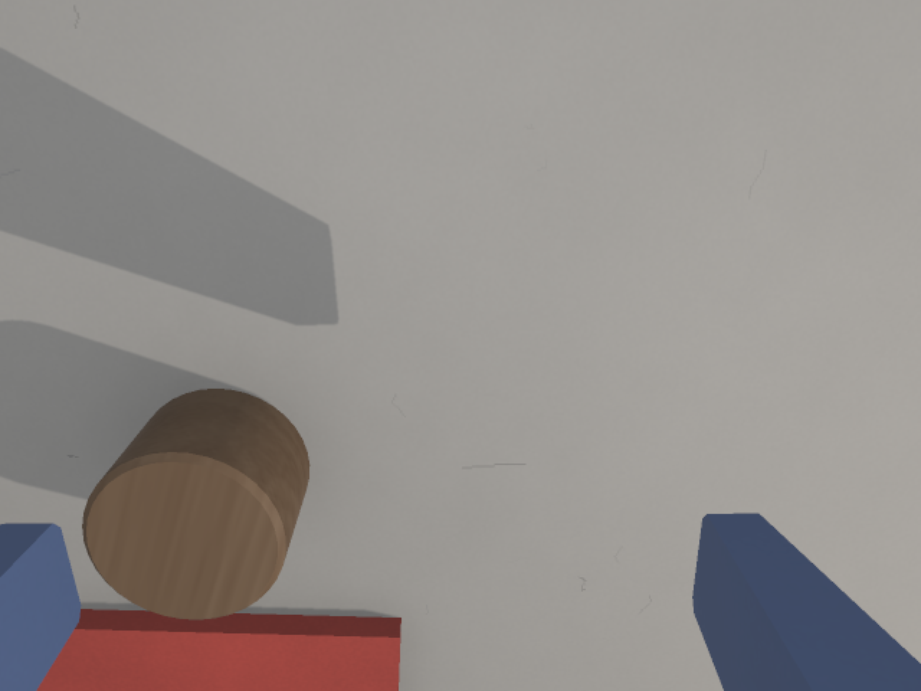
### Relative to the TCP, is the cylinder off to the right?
No

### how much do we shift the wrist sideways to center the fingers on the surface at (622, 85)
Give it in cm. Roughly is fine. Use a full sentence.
The side-to-side move that centers the gripper on the surface at (622, 85) is 3 centimetres to the right.

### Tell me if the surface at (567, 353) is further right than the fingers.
Yes

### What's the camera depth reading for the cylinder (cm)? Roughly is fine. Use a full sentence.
The range from the camera to the cylinder is 10 centimetres.

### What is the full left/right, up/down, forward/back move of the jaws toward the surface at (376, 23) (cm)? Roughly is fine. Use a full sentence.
The hand-frame displacement from the fingertips to the surface at (376, 23) is 0 centimetres to the left, 6 centimetres up and 4 centimetres forward.

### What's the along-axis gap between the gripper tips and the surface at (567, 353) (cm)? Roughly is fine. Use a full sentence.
Along the tool axis, the surface at (567, 353) sits beyond the tool tip by 4 centimetres.

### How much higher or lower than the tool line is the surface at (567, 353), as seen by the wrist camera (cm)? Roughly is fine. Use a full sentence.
In the gripper's frame, the surface at (567, 353) sits relative to its pointing line, up or down, at 1 centimetre up.

